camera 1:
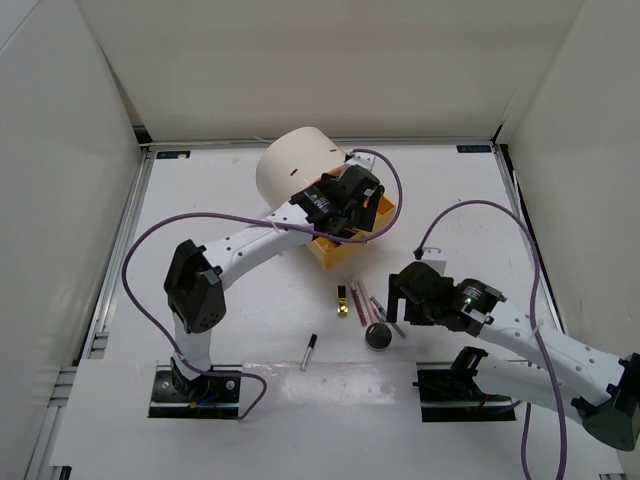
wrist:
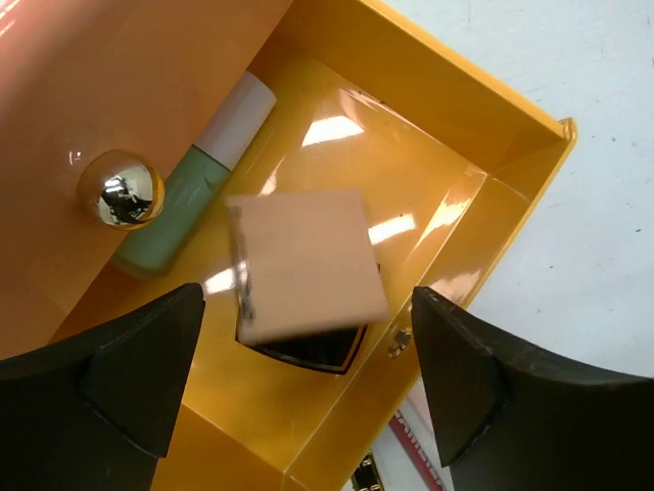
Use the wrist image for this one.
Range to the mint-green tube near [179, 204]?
Around 20.0 cm
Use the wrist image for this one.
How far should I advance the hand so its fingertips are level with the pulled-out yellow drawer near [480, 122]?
Around 7.5 cm
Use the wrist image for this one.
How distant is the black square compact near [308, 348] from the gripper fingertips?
Around 6.7 cm
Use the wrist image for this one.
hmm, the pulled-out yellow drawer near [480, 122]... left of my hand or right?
Right
